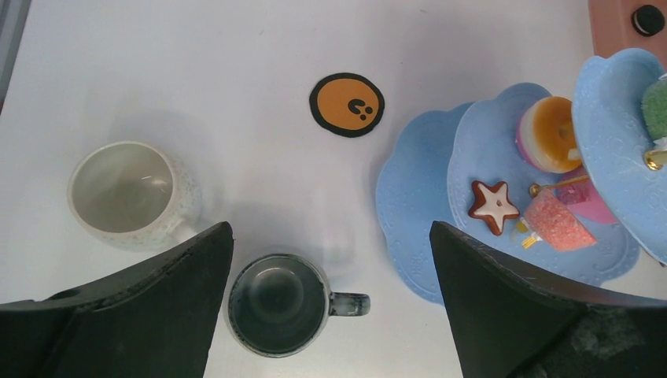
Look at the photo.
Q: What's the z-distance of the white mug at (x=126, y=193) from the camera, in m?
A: 0.322 m.
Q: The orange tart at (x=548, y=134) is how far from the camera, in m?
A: It's 0.289 m away.
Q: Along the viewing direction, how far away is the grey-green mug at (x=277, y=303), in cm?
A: I'd say 34.0 cm.
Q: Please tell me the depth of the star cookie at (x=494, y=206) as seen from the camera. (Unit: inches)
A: The depth is 11.4 in.
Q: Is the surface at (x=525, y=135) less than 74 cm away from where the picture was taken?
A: yes
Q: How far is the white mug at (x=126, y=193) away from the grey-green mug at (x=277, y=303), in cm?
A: The distance is about 18.2 cm.
